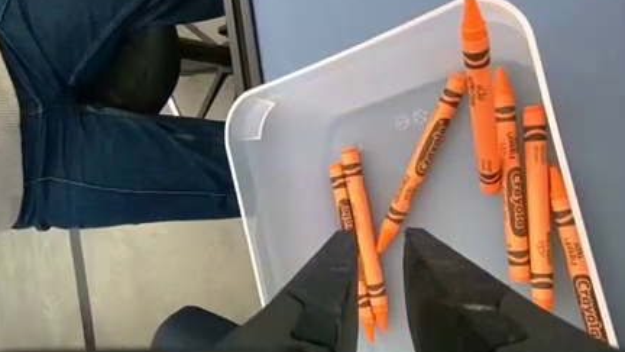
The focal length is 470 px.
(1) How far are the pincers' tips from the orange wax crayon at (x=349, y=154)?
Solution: 5.2 inches
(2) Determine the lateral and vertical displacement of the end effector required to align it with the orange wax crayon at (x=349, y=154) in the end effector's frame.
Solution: 0.2 inches left, then 0.8 inches down
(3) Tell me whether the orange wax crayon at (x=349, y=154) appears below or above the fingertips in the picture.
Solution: above
